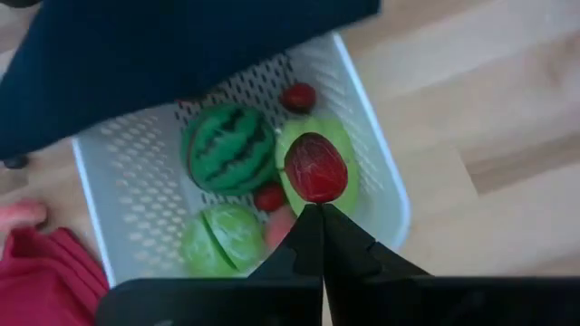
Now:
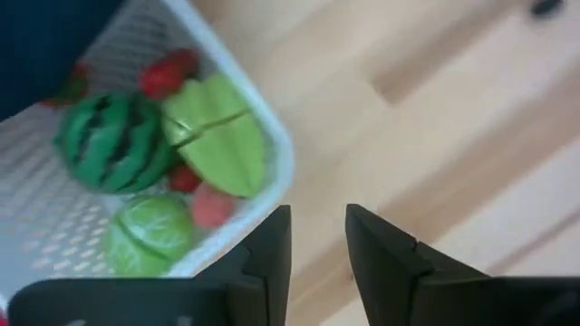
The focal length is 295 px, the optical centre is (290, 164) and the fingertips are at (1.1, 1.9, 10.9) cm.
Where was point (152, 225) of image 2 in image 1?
[234, 234]
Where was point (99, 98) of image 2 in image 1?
[235, 107]
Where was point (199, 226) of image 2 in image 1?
[269, 249]
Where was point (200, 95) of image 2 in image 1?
[316, 131]
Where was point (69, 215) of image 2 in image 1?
[159, 198]
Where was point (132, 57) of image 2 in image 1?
[262, 81]
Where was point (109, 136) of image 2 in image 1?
[235, 142]
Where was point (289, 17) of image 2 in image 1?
[401, 87]
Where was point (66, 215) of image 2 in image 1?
[157, 197]
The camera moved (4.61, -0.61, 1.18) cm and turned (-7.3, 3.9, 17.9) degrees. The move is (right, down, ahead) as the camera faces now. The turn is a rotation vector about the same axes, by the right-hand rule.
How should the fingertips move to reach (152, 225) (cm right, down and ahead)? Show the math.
In image 1: (234, 234)
Lens distortion: small
Corrected for the turn = (234, 234) rotated by (7.3, -3.9, -17.9) degrees = (233, 213)
Disparity in x = 233 - 152 = 81 px
Pixels from centre = 233 - 290 = -57 px
Depth = (focal length * move right - pixels from centre * move ahead) / disparity = (295 * 4.61 - (-57) * 1.18) / 81 = (1359.95 - (-67.26)) / 81 = 1427.21 / 81 = 17.6 cm
Right of the camera = (x - centre x) * depth / focal length = (152 - 290) * 17.6 / 295 = -8.2 cm
Down from the camera = (y - centre y) * depth / focal length = (225 - 164) * 17.6 / 295 = 3.6 cm
From the fingertips = (right, down, depth) - fingertips = (-8.2, 3.6, 17.6) - (1.1, 1.9, 10.9) = (-9.3, 1.7, 6.7) cm
Between the fingers? no
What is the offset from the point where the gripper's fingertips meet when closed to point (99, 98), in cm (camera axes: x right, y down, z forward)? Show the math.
In image 1: (235, 107)
Lens distortion: small
Corrected for the turn = (235, 107) rotated by (7.3, -3.9, -17.9) degrees = (191, 90)
Disparity in x = 191 - 99 = 92 px
Pixels from centre = 191 - 290 = -99 px
Depth = (focal length * move right - pixels from centre * move ahead) / disparity = (295 * 4.61 - (-99) * 1.18) / 92 = (1359.95 - (-116.82)) / 92 = 1476.77 / 92 = 16.1 cm
Right of the camera ~ -10.6 cm
Down from the camera ~ -3.7 cm
From the fingertips = (right, down, depth) - fingertips = (-10.6, -3.7, 16.1) - (1.1, 1.9, 10.9) = (-11.7, -5.6, 5.2) cm
Between the fingers? no
